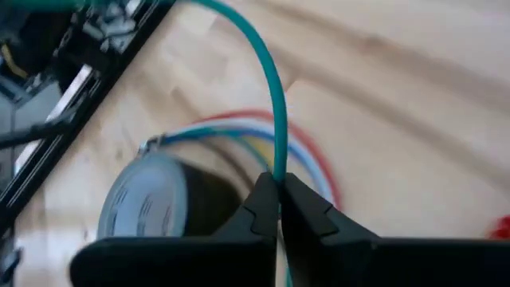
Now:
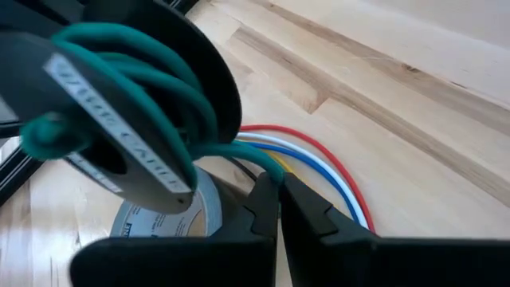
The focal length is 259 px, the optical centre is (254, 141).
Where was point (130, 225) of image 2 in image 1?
[115, 214]
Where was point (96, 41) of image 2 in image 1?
moved
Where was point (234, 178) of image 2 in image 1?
[215, 165]
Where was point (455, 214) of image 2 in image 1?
[419, 181]
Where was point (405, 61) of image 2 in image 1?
[371, 31]
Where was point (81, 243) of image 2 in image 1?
[88, 239]
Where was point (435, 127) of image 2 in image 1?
[400, 96]
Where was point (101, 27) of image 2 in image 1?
moved
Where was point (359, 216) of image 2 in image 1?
[327, 191]
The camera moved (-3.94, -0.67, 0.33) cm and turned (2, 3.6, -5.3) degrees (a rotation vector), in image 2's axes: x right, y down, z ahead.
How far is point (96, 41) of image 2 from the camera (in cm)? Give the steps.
Match in image 1: it moved, so can't triangulate
Estimated depth ≈ 7.0 cm
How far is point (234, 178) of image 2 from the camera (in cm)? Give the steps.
Match in image 1: (215, 165)
Lens distortion: small
Without the rotation = (215, 165) rotated by (-2, -3.6, 5.3) degrees = (196, 170)
Parallax in x = 196 − 234 = -38 px
Pixels from centre = 196 − 254 = -58 px
Depth = (focal length × move right − pixels from centre × move ahead) / parallax = (259 × (-3.94) − (-58) × 0.33) / (-38) = (-1020.46 − (-19.14)) / (-38) = -1001.32 / (-38) = 26.4 cm
